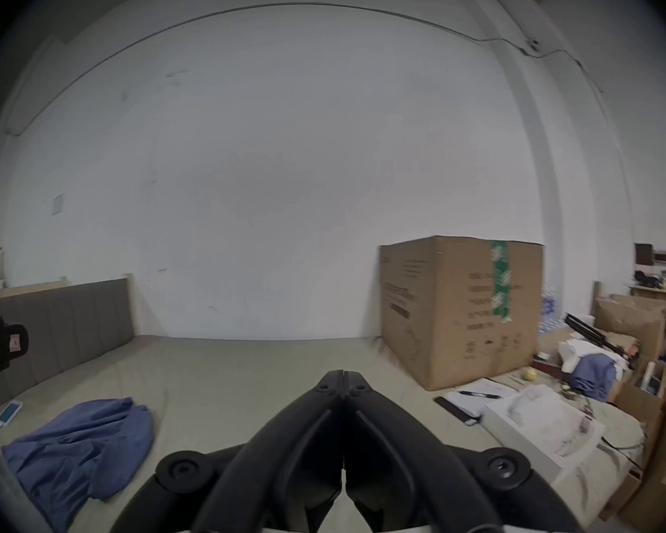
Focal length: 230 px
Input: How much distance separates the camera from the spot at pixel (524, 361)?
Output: 663 mm
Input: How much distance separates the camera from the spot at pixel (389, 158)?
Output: 1231 mm
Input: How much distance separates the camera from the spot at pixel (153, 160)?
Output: 1093 mm
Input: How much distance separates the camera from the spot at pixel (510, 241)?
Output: 645 mm
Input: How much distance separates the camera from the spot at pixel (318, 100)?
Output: 1182 mm
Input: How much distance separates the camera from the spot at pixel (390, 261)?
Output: 1059 mm
